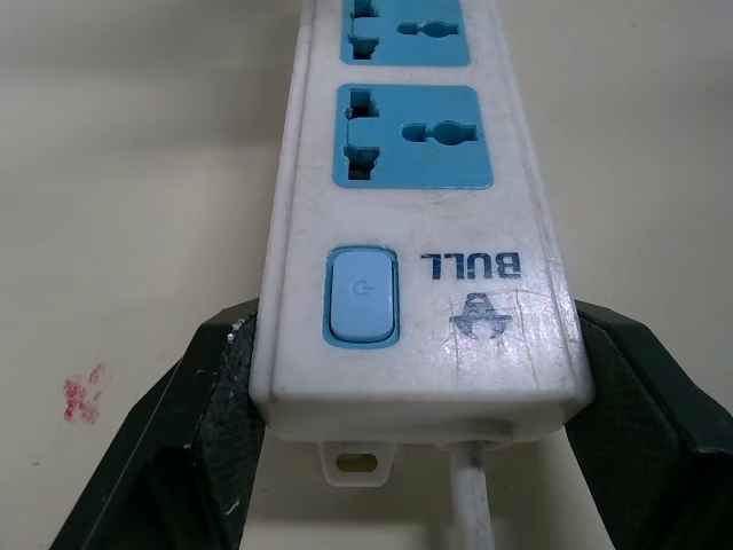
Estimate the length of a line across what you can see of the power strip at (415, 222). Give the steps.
Real span ≈ 5.6 cm
Endpoints: (267, 261), (542, 190)
Span in the image = √((542 − 267)² + (261 − 190)²) = 284 px
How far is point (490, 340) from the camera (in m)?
0.075
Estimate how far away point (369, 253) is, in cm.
8.3
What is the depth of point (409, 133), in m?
0.102
